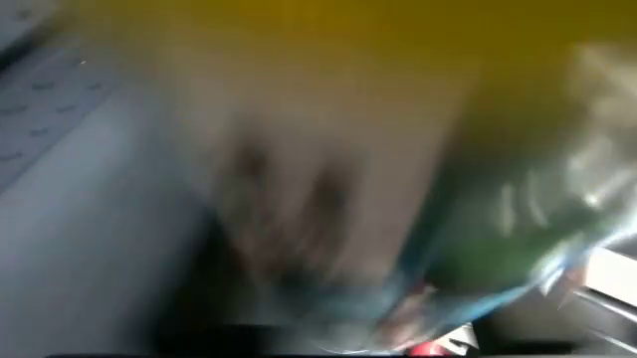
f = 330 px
Of the surface at column 159, row 180 and the surface at column 130, row 282, the one sitting further away is the surface at column 159, row 180.
Between the surface at column 133, row 325 and the surface at column 52, row 99, the one more in the foreground is the surface at column 133, row 325.
Straight-line distance, the surface at column 52, row 99 to the surface at column 130, row 282: 0.15 m.
Seen from the camera, the surface at column 59, row 71 lies at a depth of 0.24 m.
